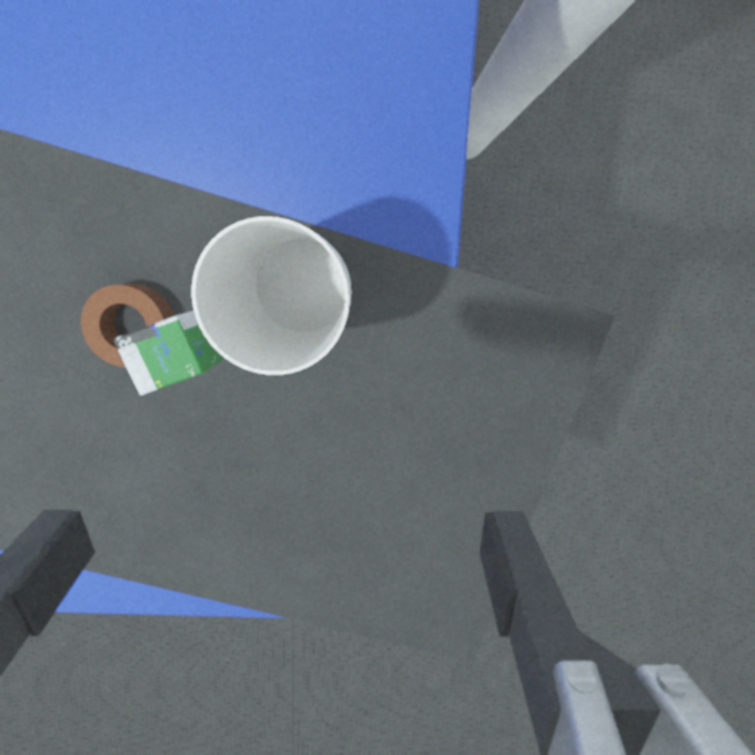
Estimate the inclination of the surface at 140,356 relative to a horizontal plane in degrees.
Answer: 0
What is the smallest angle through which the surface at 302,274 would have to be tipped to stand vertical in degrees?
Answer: 90
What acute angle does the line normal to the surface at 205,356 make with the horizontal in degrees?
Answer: 0
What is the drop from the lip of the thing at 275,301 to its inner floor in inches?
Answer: 4
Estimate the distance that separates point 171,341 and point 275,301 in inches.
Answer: 4
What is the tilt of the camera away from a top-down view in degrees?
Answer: 14
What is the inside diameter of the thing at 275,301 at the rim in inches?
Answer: 3
